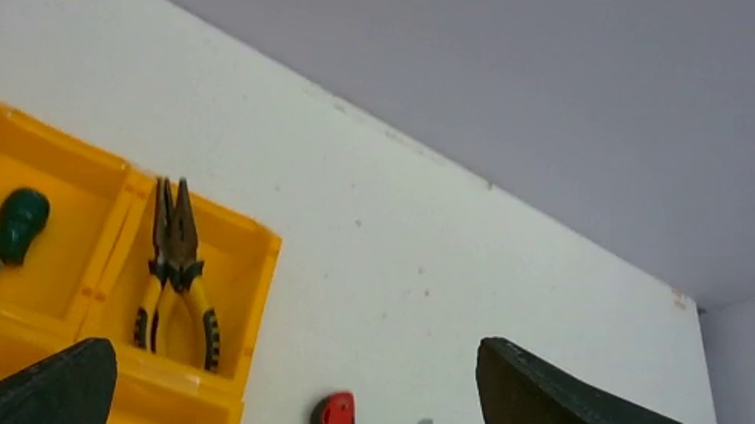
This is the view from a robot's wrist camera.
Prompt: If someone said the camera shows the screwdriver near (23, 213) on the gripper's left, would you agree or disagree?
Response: agree

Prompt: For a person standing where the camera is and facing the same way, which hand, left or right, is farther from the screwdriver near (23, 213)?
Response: right

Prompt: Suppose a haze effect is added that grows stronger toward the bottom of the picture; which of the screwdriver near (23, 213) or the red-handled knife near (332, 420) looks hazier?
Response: the red-handled knife

